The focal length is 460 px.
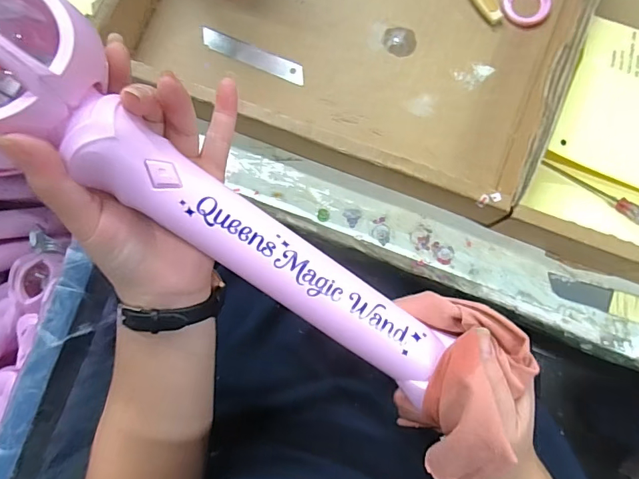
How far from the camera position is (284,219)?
0.378m

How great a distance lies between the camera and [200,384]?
30.7 cm

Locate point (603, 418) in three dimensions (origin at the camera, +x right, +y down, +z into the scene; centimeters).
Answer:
(61.6, 38.9, 99.1)

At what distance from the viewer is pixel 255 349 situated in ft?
1.379

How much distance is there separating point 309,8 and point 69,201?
28.0 centimetres

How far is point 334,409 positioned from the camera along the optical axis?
39.8 cm

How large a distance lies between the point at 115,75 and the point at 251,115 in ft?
0.327

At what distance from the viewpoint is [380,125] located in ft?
1.231

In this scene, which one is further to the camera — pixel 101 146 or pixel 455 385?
pixel 455 385

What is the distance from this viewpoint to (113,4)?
36.6 cm

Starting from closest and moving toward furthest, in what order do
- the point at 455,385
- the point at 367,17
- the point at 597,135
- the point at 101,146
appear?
the point at 101,146 < the point at 455,385 < the point at 597,135 < the point at 367,17

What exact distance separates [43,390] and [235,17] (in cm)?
35.1

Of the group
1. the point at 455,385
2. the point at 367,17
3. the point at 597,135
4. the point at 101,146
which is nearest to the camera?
the point at 101,146

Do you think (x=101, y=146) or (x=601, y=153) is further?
(x=601, y=153)

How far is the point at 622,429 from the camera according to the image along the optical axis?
968mm

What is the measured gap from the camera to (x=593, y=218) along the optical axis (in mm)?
358

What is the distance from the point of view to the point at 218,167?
0.277 m

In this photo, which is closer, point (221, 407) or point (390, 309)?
point (390, 309)

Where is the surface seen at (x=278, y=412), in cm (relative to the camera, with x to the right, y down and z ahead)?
(-3.6, 15.5, 40.8)

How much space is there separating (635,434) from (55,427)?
3.519ft

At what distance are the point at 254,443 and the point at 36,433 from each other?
17.7cm

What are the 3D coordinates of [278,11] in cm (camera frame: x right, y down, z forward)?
(-3.6, -20.1, 40.3)

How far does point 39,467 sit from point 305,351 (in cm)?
25.3
